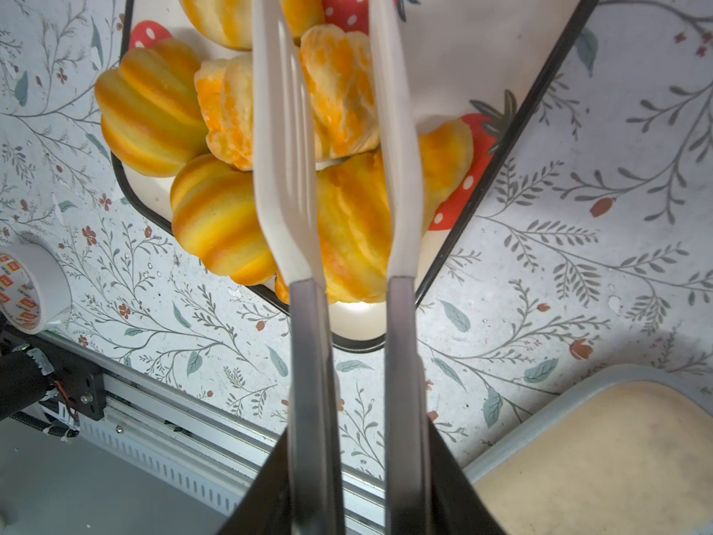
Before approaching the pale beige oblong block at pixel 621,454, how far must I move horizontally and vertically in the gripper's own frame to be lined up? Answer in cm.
Right by 12.9 cm / down by 5.9 cm
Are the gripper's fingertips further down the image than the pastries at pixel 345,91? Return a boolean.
True
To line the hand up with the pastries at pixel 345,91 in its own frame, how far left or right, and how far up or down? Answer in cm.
Left by 0.9 cm / up by 9.2 cm
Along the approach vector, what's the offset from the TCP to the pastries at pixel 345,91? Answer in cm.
~10.1 cm
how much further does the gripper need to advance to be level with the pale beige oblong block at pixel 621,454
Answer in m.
~0.032 m
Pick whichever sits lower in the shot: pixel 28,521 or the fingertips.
Pixel 28,521
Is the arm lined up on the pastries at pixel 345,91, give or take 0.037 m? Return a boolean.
False
